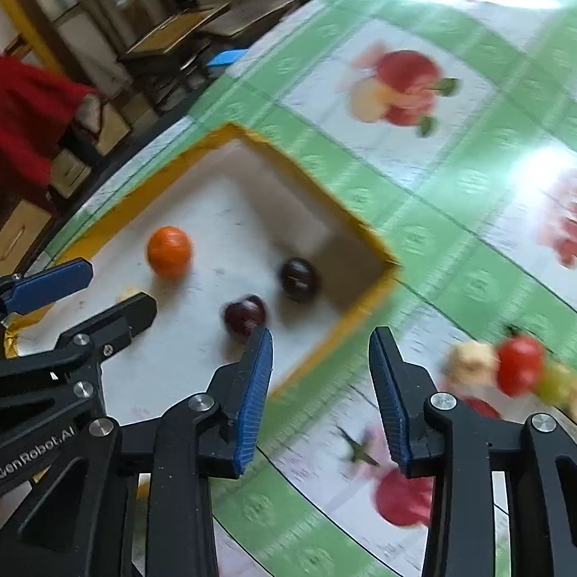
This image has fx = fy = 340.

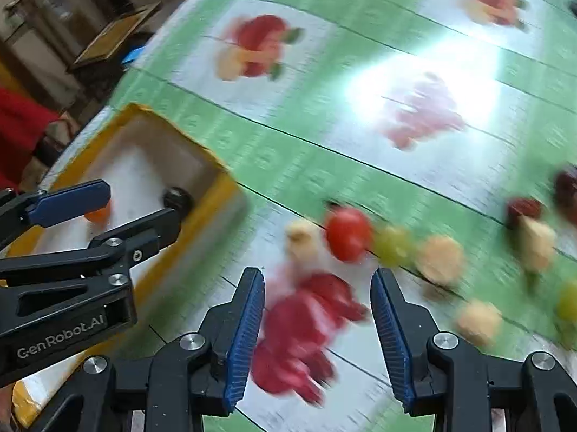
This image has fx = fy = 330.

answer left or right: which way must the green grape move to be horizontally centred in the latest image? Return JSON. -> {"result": "left"}
